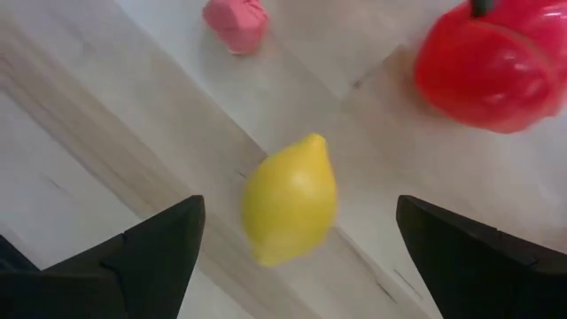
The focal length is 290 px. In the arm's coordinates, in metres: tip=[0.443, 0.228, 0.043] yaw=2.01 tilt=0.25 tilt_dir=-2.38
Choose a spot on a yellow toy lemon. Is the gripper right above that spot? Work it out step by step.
Yellow toy lemon: pixel (290, 191)
Spot straight below the gripper: (309, 199)
Gap right in the image ≈ -0.009 m
Gap up in the image ≈ 0.003 m
Image right, in the arm's axes = (cos(yaw), sin(yaw)) = (cos(2.01), sin(2.01)) = (-0.425, 0.905)
Image up, in the arm's axes = (-sin(yaw), cos(yaw)) = (-0.905, -0.425)
Move = gap right * image right + gap up * image up = -0.009 * (-0.425, 0.905) + 0.003 * (-0.905, -0.425) = (0.001, -0.009) m
New position = tip + move = (0.443, 0.228) + (0.001, -0.009) = (0.444, 0.219) m
Distance to move = sqrt(0.001^2 + (-0.009)^2) = 0.009 m
Lined up (within 0.02 m)? 0.009 < 0.02, so yes
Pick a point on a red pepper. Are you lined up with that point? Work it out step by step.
Red pepper: pixel (491, 69)
Spot straight below the gripper: (309, 199)
Gap right in the image ≈ 0.064 m
Gap up in the image ≈ 0.051 m
Image right, in the arm's axes = (cos(yaw), sin(yaw)) = (cos(2.01), sin(2.01)) = (-0.425, 0.905)
Image up, in the arm's axes = (-sin(yaw), cos(yaw)) = (-0.905, -0.425)
Move = gap right * image right + gap up * image up = 0.064 * (-0.425, 0.905) + 0.051 * (-0.905, -0.425) = (-0.073, 0.036) m
New position = tip + move = (0.443, 0.228) + (-0.073, 0.036) = (0.370, 0.264) m
Distance to move = sqrt((-0.073)^2 + 0.036^2) = 0.081 m
Lined up (within 0.02 m)? 0.081 >= 0.02, so no
